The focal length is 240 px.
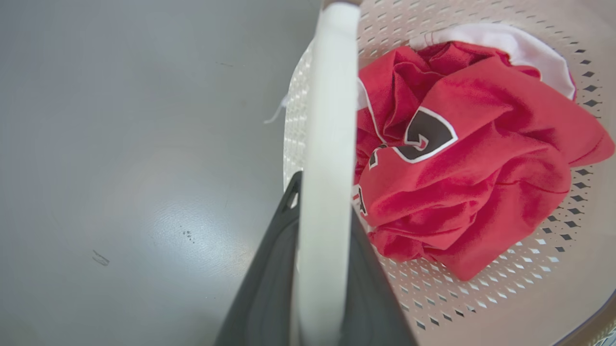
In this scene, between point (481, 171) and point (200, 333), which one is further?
point (200, 333)

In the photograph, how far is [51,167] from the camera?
6.44 inches

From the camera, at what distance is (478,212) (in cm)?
16.8

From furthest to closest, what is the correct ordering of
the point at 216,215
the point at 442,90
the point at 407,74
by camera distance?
the point at 216,215 > the point at 407,74 > the point at 442,90

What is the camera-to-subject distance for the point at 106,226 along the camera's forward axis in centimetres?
18.3

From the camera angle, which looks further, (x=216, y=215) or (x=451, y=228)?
(x=216, y=215)

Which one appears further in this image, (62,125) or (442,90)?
(62,125)

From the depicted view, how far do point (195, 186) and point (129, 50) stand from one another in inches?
4.43

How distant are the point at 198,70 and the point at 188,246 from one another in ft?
0.49

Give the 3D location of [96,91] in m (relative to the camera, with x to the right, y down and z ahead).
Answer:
(-0.153, -0.053, 0.164)

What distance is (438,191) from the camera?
0.14 meters

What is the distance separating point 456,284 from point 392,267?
5.2 cm

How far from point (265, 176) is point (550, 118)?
0.20m

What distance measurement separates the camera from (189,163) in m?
0.19

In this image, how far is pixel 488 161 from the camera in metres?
0.13

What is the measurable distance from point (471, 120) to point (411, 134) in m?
0.03

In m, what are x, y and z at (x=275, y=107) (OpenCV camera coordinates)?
(-0.028, -0.050, 0.205)

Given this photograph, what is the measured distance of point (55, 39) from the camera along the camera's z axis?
0.15 metres

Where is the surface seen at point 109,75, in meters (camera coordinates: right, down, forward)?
(-0.144, -0.065, 0.165)

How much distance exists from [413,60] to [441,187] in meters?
0.09

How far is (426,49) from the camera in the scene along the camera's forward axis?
166 millimetres

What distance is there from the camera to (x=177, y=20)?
17.1cm

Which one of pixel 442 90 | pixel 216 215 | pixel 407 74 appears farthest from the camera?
pixel 216 215
